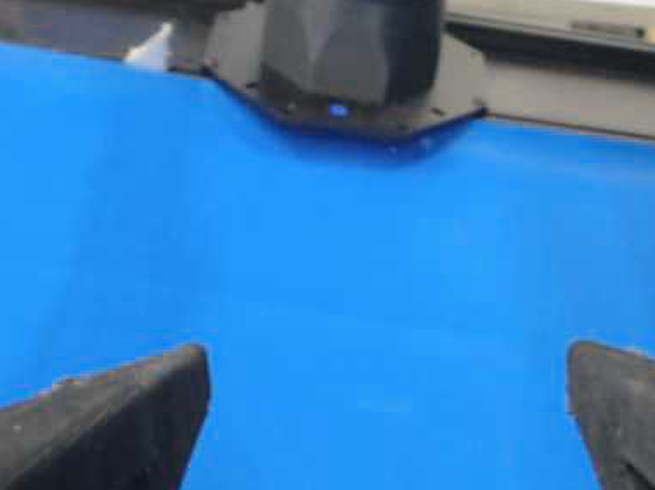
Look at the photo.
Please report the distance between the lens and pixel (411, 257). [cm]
64.5 centimetres.
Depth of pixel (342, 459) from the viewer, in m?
0.512 metres.
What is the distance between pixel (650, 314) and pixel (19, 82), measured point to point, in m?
0.419 metres.
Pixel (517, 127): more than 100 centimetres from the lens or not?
Nope.
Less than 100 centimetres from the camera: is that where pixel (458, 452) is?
Yep.
